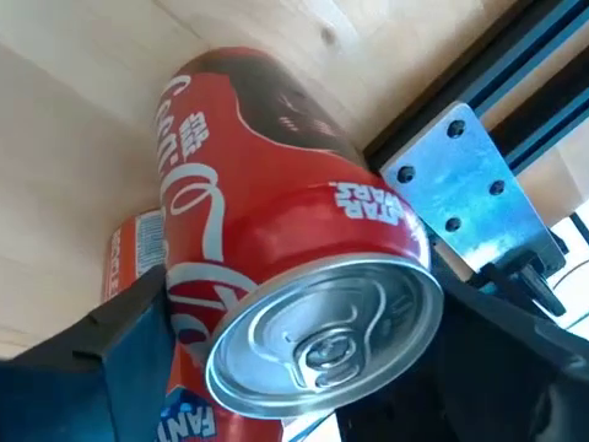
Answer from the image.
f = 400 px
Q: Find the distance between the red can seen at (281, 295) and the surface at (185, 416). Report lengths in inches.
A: roughly 2.6 in
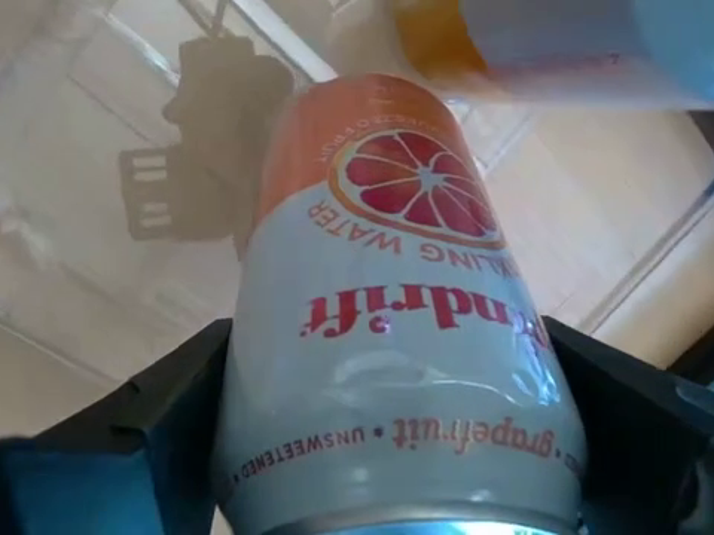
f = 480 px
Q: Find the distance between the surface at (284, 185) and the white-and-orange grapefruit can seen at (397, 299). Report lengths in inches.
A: roughly 1.8 in
